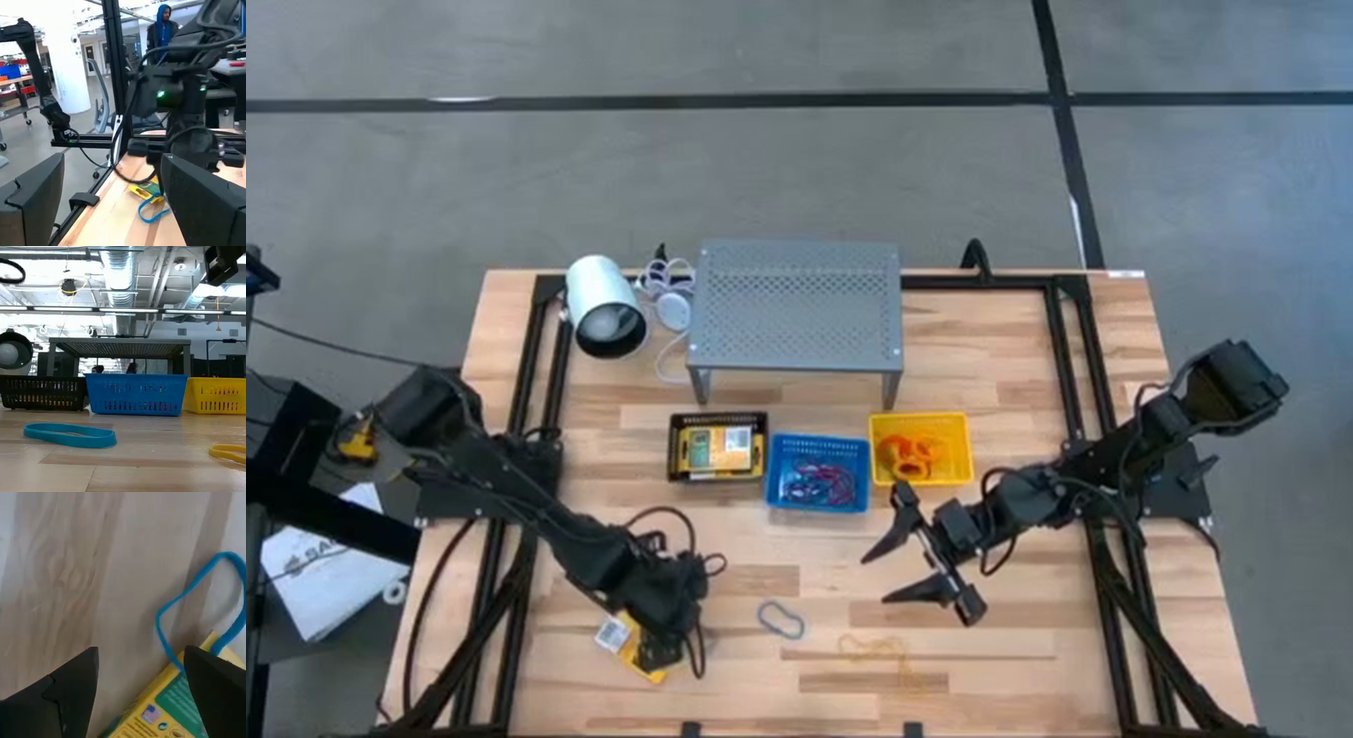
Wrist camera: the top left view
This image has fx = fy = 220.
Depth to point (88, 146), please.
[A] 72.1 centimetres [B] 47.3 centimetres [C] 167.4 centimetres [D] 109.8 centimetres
[A] 72.1 centimetres
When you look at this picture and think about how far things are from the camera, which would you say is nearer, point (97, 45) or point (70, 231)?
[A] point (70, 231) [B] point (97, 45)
[A] point (70, 231)
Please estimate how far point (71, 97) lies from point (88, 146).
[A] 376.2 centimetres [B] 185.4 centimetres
[A] 376.2 centimetres
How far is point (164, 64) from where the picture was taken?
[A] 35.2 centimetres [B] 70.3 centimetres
[A] 35.2 centimetres
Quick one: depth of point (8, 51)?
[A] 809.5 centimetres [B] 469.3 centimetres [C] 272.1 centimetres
[B] 469.3 centimetres
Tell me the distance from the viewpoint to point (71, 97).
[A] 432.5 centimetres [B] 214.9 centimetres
[A] 432.5 centimetres
